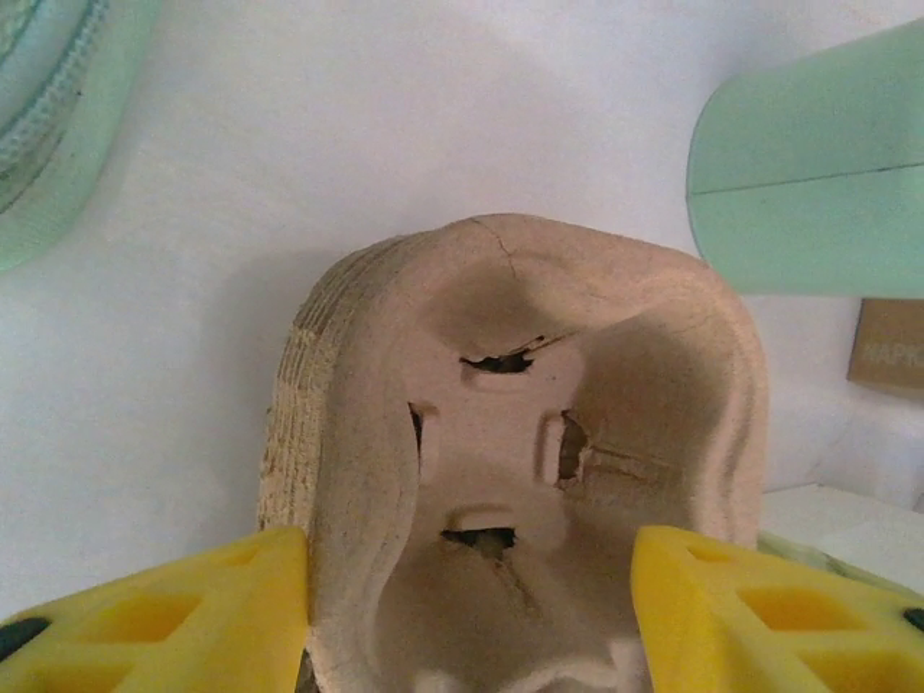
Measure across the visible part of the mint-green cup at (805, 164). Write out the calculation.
Actual size: about 9.5 cm
Opposite edges: (805, 58), (805, 293)
Size in the image = 293 - 58 = 235 px
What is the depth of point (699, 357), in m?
0.131
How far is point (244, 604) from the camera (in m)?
0.068
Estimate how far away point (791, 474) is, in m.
0.321
